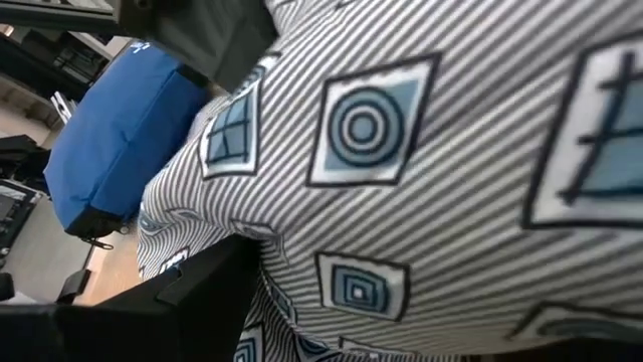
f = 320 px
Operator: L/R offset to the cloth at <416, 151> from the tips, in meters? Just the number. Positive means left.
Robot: -0.007
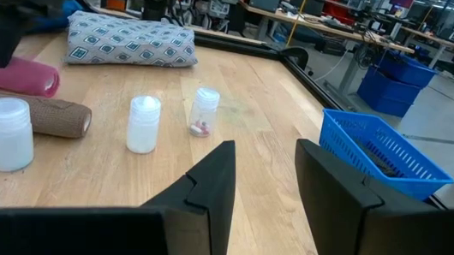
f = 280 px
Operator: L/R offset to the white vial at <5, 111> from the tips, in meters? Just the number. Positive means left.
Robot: 0.210
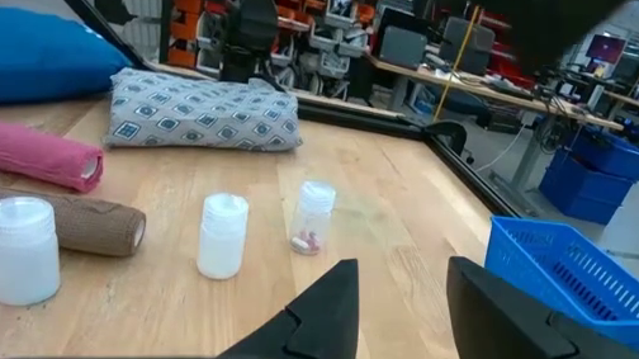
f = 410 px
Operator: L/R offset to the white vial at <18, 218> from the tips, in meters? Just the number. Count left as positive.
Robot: 0.210
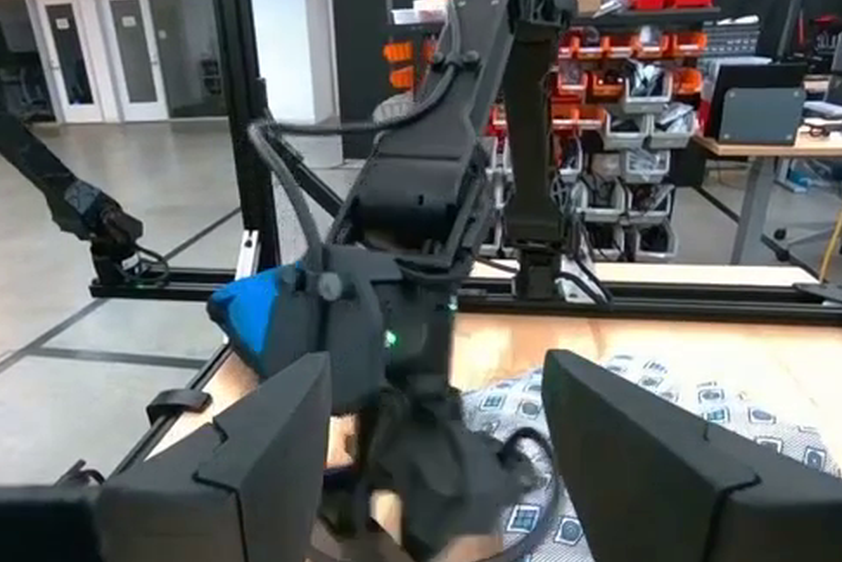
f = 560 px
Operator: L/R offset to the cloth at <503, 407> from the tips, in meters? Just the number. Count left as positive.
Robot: -0.089
